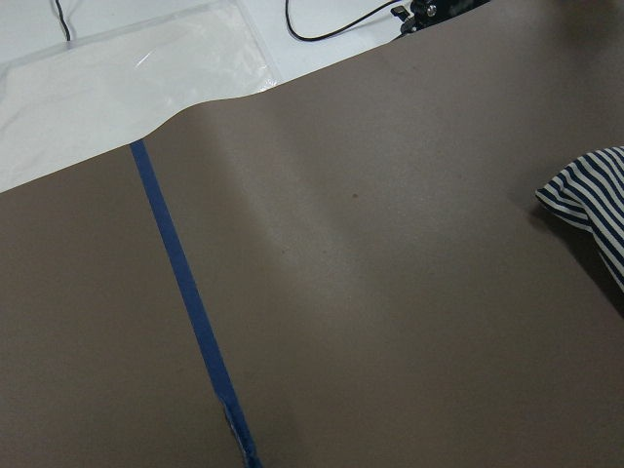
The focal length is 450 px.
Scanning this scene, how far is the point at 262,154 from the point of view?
32.2cm

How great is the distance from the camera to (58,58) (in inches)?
21.06

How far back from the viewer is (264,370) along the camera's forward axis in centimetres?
25.2

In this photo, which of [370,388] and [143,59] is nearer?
[370,388]

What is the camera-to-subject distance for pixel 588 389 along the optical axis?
0.779 ft

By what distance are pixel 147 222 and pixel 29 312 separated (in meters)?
0.088

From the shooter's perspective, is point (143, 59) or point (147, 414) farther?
point (143, 59)

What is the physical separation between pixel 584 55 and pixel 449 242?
20.1 centimetres

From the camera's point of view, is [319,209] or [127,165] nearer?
[319,209]

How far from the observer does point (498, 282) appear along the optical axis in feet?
0.878

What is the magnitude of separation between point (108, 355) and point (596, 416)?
0.873 feet

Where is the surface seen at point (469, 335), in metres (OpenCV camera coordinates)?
(0.088, 0.056, 0.254)

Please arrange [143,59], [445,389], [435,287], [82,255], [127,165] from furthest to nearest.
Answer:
[143,59] > [127,165] > [82,255] > [435,287] > [445,389]

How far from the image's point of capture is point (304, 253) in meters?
0.284

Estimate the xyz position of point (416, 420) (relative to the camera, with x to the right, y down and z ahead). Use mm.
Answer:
(54, 96, 236)

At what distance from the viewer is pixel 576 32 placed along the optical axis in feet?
1.177

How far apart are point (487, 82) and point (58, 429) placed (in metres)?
0.361

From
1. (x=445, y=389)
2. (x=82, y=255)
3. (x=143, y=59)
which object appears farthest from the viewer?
(x=143, y=59)

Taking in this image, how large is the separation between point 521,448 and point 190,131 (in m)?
0.287

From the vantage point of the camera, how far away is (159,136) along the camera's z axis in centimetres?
33.4

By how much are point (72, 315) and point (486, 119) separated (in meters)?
0.304

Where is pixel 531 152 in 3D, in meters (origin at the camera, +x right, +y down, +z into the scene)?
(0.150, -0.057, 0.309)

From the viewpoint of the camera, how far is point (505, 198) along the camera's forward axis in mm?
294
